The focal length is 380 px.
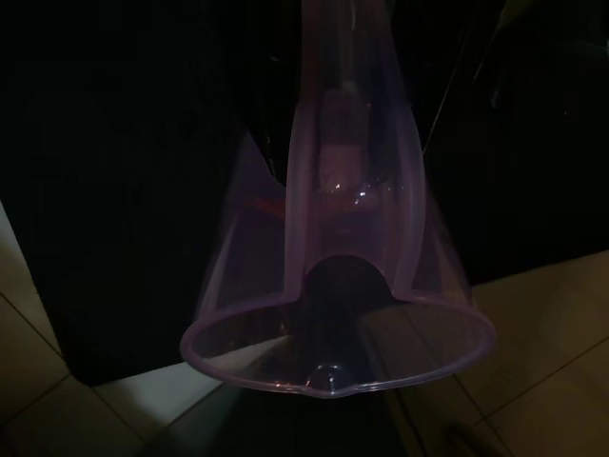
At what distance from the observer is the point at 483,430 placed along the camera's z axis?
840 mm

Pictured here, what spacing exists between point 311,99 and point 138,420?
98.1cm

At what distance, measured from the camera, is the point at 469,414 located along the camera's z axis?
830mm

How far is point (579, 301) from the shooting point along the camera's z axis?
0.819 meters

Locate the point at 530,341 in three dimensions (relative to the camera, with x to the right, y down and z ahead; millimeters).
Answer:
(495, 235, 825)

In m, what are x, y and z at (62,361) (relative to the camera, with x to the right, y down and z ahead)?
(-0.539, 0.281, 0.829)

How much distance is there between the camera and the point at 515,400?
0.845 metres

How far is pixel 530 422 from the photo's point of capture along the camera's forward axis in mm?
854

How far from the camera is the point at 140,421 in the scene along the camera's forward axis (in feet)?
2.816

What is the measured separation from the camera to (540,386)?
842 millimetres

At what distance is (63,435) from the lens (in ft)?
2.857

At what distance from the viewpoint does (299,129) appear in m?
0.075

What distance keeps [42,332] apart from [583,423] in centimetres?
122.7

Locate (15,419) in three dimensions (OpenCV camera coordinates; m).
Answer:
(-0.639, 0.408, 0.827)
